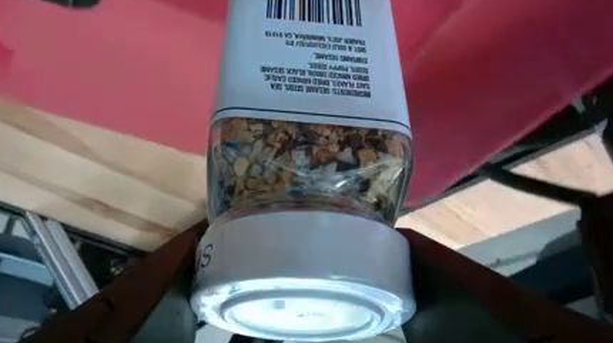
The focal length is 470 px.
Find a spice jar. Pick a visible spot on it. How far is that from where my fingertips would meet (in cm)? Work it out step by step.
Where the fingertips would meet: pixel (305, 257), depth ≈ 10.9 cm
Spice jar: pixel (302, 138), depth ≈ 9.2 cm
Forward = object depth - fingertip depth = 9.2 - 10.9 = -1.7 cm
Right of the fingertips ≈ -0.2 cm
Down from the fingertips ≈ -2.6 cm
Straight-line distance = √(forward² + right² + down²) = √((-1.7)² + (-0.2)² + (-2.6)²) = 3.1 cm
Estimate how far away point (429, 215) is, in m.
0.32
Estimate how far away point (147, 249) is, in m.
0.41
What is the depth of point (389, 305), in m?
0.09
